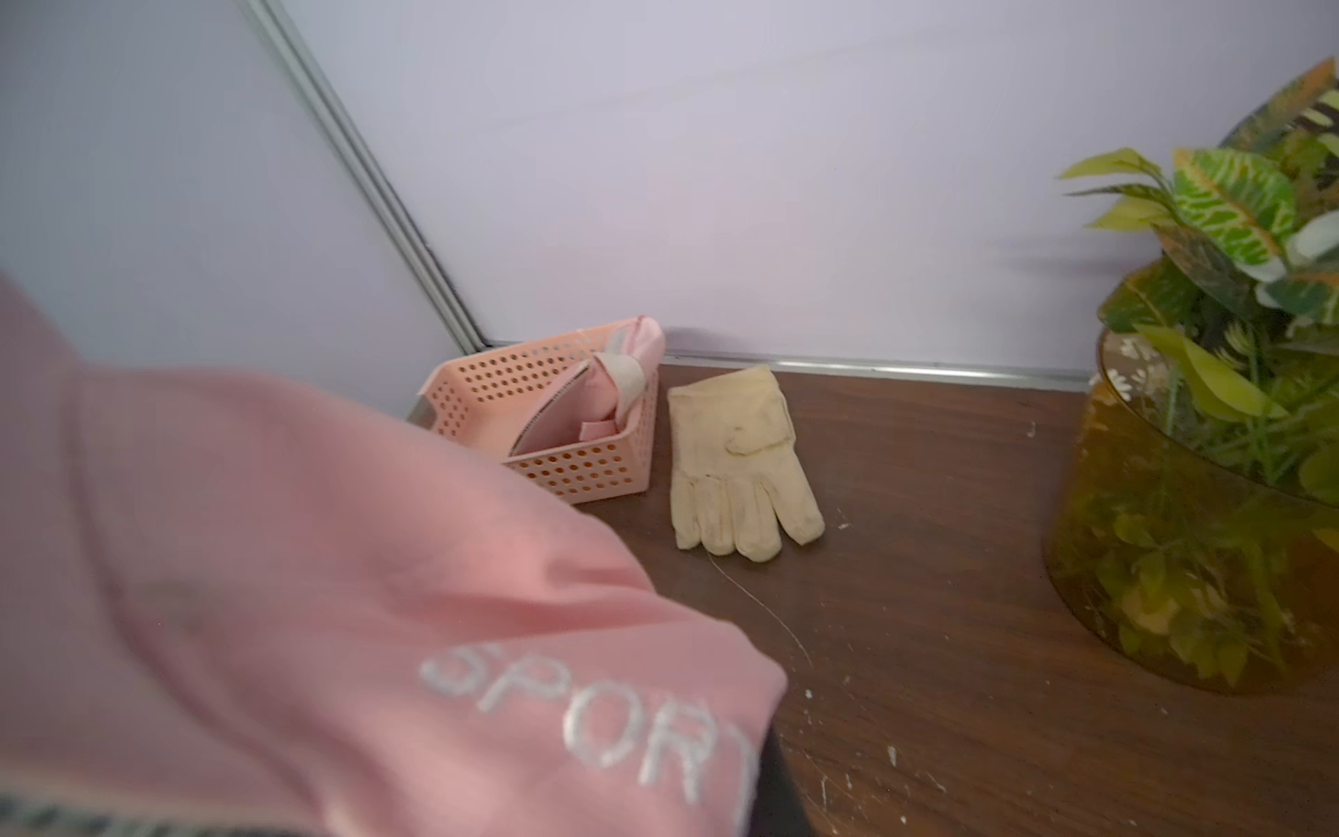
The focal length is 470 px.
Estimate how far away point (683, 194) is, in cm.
51.1
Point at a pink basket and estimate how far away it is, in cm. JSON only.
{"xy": [482, 418], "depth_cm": 65.7}
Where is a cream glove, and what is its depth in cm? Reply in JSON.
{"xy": [732, 464], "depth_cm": 48.1}
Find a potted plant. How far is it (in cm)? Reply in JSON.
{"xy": [1218, 470], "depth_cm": 21.1}
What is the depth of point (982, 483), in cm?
41.1
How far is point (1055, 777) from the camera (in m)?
0.266
